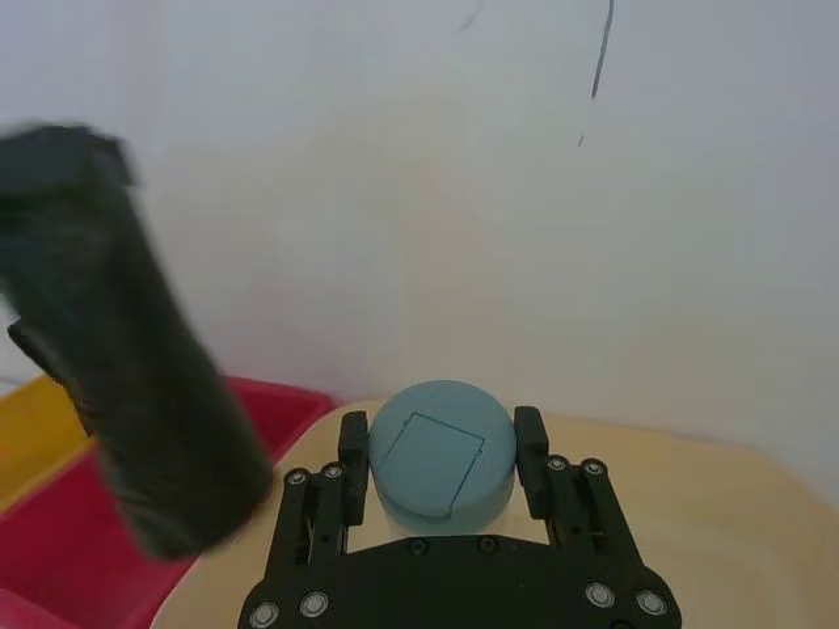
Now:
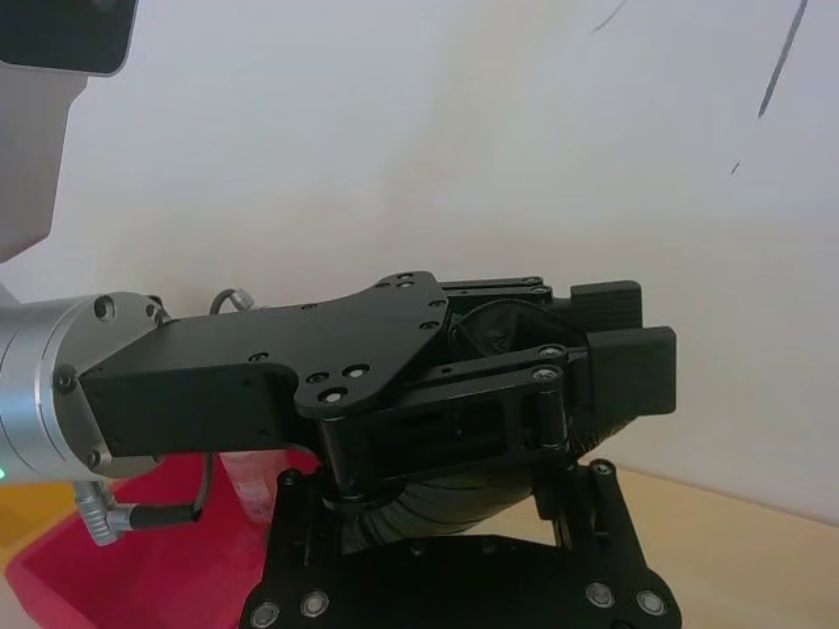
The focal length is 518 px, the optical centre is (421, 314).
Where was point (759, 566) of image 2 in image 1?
[635, 482]
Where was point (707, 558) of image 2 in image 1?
hidden
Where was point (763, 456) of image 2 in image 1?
[629, 387]
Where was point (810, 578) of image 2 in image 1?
[672, 484]
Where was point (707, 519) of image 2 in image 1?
[591, 448]
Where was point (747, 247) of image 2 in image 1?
[594, 208]
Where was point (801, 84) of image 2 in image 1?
[614, 74]
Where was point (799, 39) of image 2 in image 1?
[607, 39]
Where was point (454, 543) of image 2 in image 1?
on the gripper
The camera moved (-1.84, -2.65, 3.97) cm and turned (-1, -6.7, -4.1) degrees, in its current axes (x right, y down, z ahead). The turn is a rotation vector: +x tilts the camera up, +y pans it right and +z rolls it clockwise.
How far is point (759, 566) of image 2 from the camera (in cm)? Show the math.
In image 1: (635, 482)
Lens distortion: small
Corrected for the turn = (635, 482) rotated by (1, 6.7, 4.1) degrees = (695, 499)
Disparity in y = 499 − 566 = -67 px
Pixels from centre = 499 − 314 = 185 px
Depth = (focal length × move down − pixels from centre × move ahead) ÷ disparity = (518 × (-2.65) − 185 × 3.97) ÷ (-67) = (-1372.7 − 734.45) ÷ (-67) = -2107.15 ÷ (-67) = 31.5 cm
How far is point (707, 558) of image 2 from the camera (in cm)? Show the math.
In image 1: hidden, so can't triangulate
Depth by eye ≈ 32.2 cm
